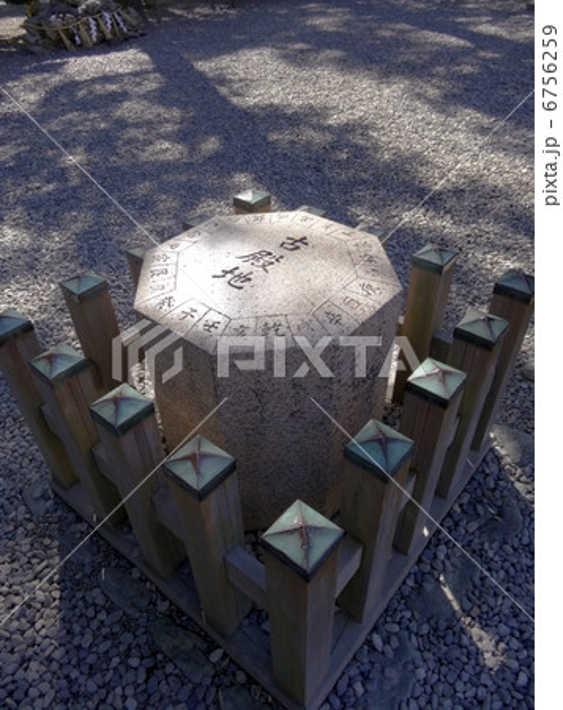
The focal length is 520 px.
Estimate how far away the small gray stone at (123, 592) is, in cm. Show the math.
Endpoints: (99, 572), (147, 608)
Physical size ≈ 25.7 cm
Size in pixels = √((147 - 99)² + (608 - 572)²) = 60 px
Depth = focal length · physical size / size in pixels = 520 · 25.7 / 60 = 222.7 cm
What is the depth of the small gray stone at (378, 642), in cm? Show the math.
Endpoints: (374, 632), (380, 652)
Physical size ≈ 8.3 cm
Size in pixels = √((380 - 374)² + (652 - 632)²) = 21 px
Depth = focal length · physical size / size in pixels = 520 · 8.3 / 21 = 205.5 cm
